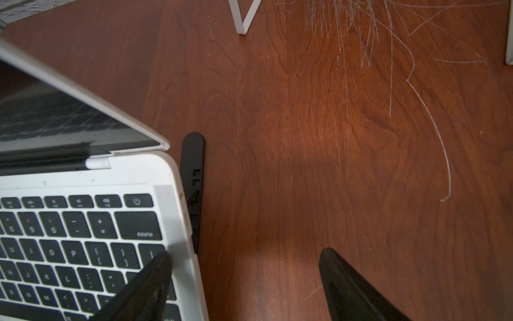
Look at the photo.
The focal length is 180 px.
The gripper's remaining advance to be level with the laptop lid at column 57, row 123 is 1.0 cm.
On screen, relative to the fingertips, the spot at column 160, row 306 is lower.
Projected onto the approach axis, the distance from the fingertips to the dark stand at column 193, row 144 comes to 14.5 cm.
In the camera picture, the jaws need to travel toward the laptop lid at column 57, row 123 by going up.
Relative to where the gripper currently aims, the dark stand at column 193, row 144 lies 7.0 cm left and 0.1 cm up.
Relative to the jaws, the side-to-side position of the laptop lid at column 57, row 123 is 8.1 cm left.
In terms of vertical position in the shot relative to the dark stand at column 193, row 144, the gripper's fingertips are further down.
